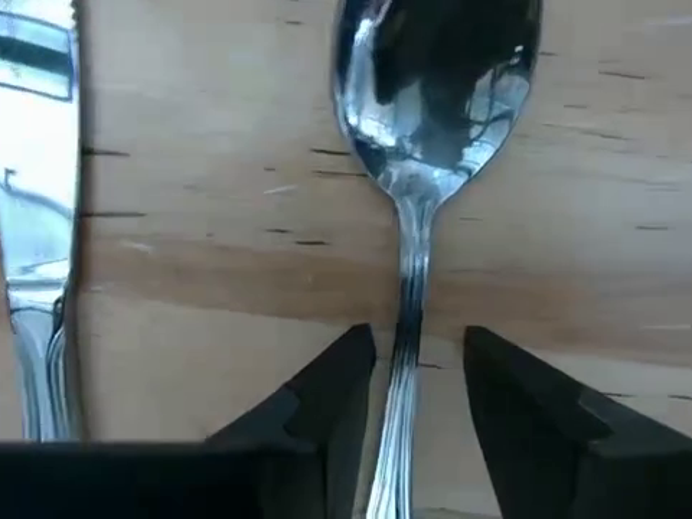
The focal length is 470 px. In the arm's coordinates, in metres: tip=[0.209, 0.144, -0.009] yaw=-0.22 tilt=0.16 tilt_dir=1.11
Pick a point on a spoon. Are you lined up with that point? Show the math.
Spoon: at (433, 87)
Going straight down, the gripper lands at: (414, 340)
Gap right in the picture ≈ 0.003 m
Gap up in the picture ≈ 0.056 m
Picture right, in the arm's axes = (cos(yaw), sin(yaw)) = (cos(-0.22), sin(-0.22)) = (0.976, -0.218)
Picture up, in the arm's axes = (-sin(yaw), cos(yaw)) = (0.218, 0.976)
Move = gap right × picture right + gap up × picture up = 0.003 × (0.976, -0.218) + 0.056 × (0.218, 0.976) = (0.015, 0.054) m
Goal = tip + move = (0.209, 0.144) + (0.015, 0.054) = (0.224, 0.198) m
Distance to move = √(0.015² + 0.054²) = 0.056 m
Lined up (within 0.02 m)? 0.056 ≥ 0.02, so no
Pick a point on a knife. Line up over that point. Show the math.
Knife: at (29, 173)
Going straight down, the gripper lands at: (414, 340)
Gap right in the picture ≈ -0.083 m
Gap up in the picture ≈ 0.038 m
Picture right, in the arm's axes = (cos(yaw), sin(yaw)) = (cos(-0.22), sin(-0.22)) = (0.976, -0.218)
Picture up, in the arm's axes = (-sin(yaw), cos(yaw)) = (0.218, 0.976)
Move = gap right × picture right + gap up × picture up = -0.083 × (0.976, -0.218) + 0.038 × (0.218, 0.976) = (-0.073, 0.055) m
Goal = tip + move = (0.209, 0.144) + (-0.073, 0.055) = (0.136, 0.199) m
Distance to move = √((-0.073)² + 0.055²) = 0.091 m
Lined up to begin with (within 0.02 m)? 0.091 ≥ 0.02, so no
